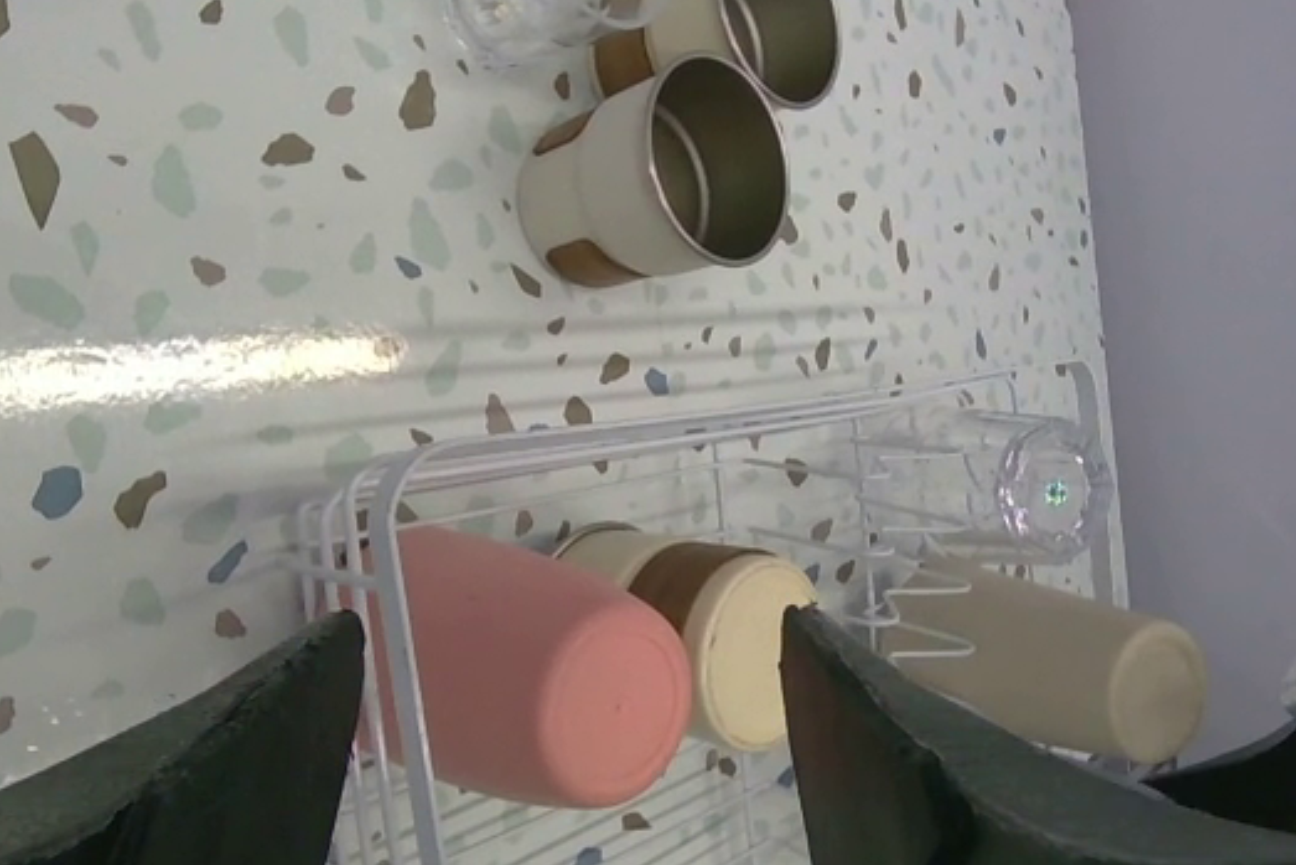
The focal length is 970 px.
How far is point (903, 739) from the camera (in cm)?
9.2
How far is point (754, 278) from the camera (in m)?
0.490
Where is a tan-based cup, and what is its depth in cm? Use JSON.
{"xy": [657, 219], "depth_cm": 33.5}
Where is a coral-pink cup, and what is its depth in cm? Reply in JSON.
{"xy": [553, 677], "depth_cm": 23.3}
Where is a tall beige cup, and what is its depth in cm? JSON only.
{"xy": [1084, 675], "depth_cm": 40.3}
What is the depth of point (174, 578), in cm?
29.7
